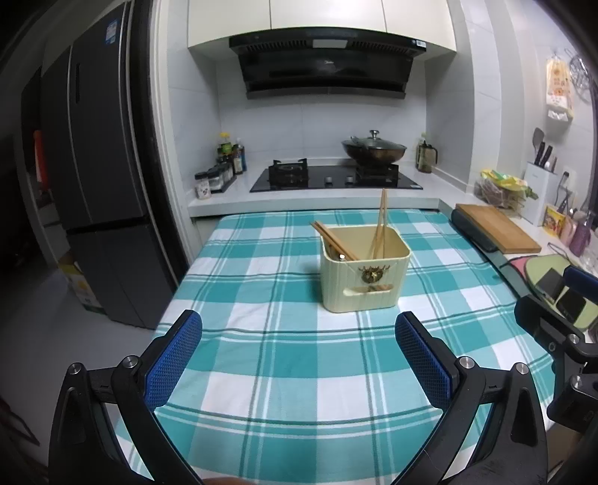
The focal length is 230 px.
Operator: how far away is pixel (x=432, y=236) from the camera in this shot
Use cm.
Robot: Around 66 cm.
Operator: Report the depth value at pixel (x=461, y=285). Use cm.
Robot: Somewhere near 46 cm.
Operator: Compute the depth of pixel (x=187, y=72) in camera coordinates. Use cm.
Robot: Maybe 71 cm.
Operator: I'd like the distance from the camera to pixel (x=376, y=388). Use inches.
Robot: I'd say 11 in.
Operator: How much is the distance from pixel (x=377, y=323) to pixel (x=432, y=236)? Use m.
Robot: Just about 0.43 m.
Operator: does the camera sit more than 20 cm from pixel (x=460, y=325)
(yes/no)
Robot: yes
